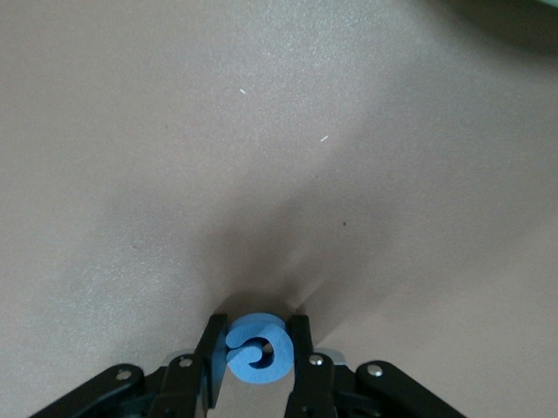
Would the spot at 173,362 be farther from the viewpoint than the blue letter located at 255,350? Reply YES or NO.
NO

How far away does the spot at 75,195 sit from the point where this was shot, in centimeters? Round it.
15 centimeters

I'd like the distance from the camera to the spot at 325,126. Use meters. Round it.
0.14 meters

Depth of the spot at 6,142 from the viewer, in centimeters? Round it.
14 centimeters

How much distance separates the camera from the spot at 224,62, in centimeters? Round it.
14 centimeters

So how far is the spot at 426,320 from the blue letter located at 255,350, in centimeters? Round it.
8 centimeters

